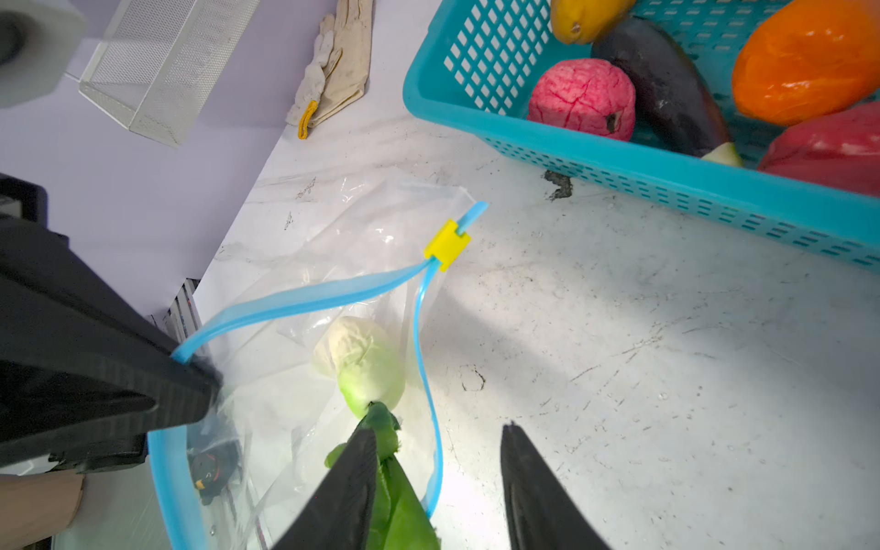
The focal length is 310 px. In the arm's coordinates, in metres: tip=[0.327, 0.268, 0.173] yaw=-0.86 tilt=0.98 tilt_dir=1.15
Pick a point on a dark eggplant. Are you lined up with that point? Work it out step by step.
Dark eggplant: at (676, 106)
Where the gripper would land if it went straight down: (549, 418)
Gap right in the image: about 0.111 m
Gap up in the image: about 0.169 m
Image right, in the arm's axes = (cos(yaw), sin(yaw)) = (cos(-0.86), sin(-0.86)) = (0.652, -0.758)
Image up, in the arm's axes = (-sin(yaw), cos(yaw)) = (0.758, 0.652)
Move = gap right * image right + gap up * image up = 0.111 * (0.652, -0.758) + 0.169 * (0.758, 0.652) = (0.200, 0.026) m
Target = tip + move = (0.327, 0.268) + (0.200, 0.026) = (0.527, 0.294) m
Distance to move = sqrt(0.200^2 + 0.026^2) = 0.202 m
Lined up (within 0.02 m)? 0.202 >= 0.02, so no
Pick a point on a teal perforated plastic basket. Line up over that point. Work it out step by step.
Teal perforated plastic basket: at (490, 46)
Where the gripper would land if it went straight down: (549, 418)
Gap right in the image: about 0.007 m (measured in the arm's xy plane; from this camera angle, the point appears left of the landing spot)
Gap up in the image: about 0.261 m
Image right, in the arm's axes = (cos(yaw), sin(yaw)) = (cos(-0.86), sin(-0.86)) = (0.652, -0.758)
Image up, in the arm's axes = (-sin(yaw), cos(yaw)) = (0.758, 0.652)
Move = gap right * image right + gap up * image up = 0.007 * (0.652, -0.758) + 0.261 * (0.758, 0.652) = (0.202, 0.165) m
Target = tip + move = (0.327, 0.268) + (0.202, 0.165) = (0.529, 0.433) m
Distance to move = sqrt(0.202^2 + 0.165^2) = 0.261 m
Already lined up (within 0.02 m)? 0.261 >= 0.02, so no
